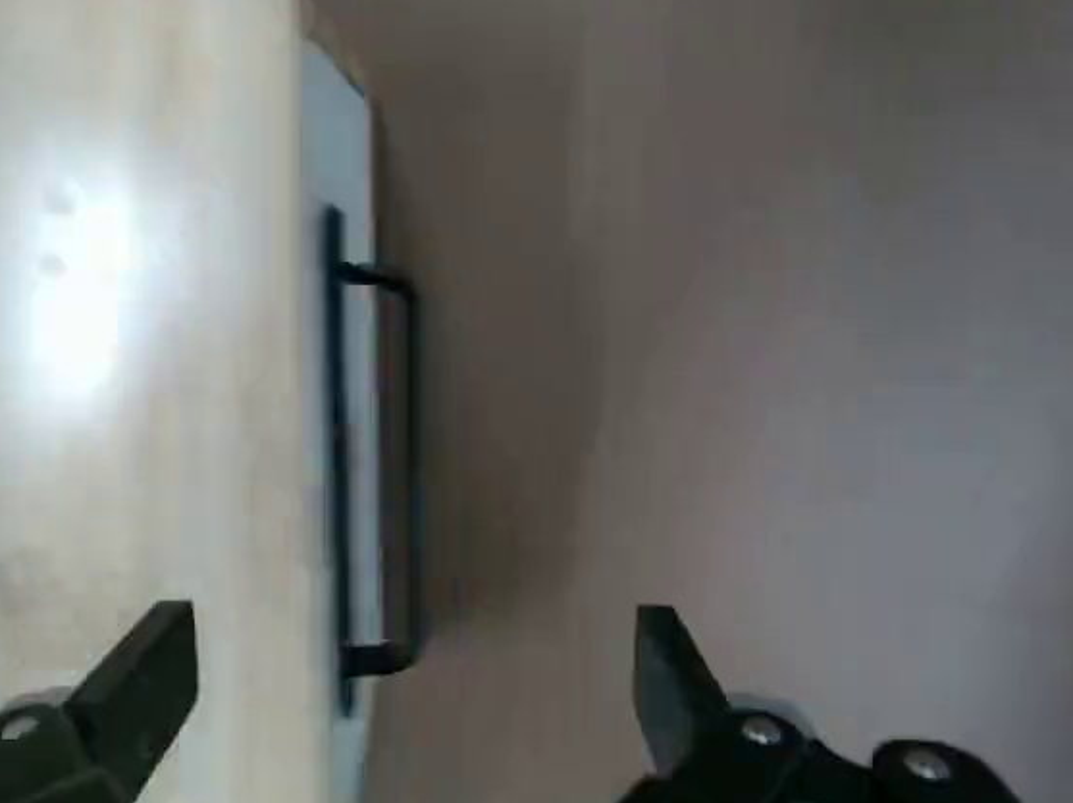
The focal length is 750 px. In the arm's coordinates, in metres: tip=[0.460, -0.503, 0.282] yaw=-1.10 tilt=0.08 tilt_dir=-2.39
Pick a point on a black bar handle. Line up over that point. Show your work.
Black bar handle: at (361, 659)
Where the gripper would land: (442, 364)
Error right in the image ~ -0.031 m
Error up in the image ~ -0.090 m
Image right, in the arm's axes = (cos(yaw), sin(yaw)) = (cos(-1.10), sin(-1.10)) = (0.454, -0.891)
Image up, in the arm's axes = (-sin(yaw), cos(yaw)) = (0.891, 0.454)
Move = error right * image right + error up * image up = -0.031 * (0.454, -0.891) + (-0.090) * (0.891, 0.454) = (-0.094, -0.013) m
Goal = tip + move = (0.460, -0.503) + (-0.094, -0.013) = (0.366, -0.516) m
Distance to move = sqrt((-0.094)**2 + (-0.013)**2) = 0.095 m
Lined up already (within 0.02 m)? 0.095 >= 0.02, so no
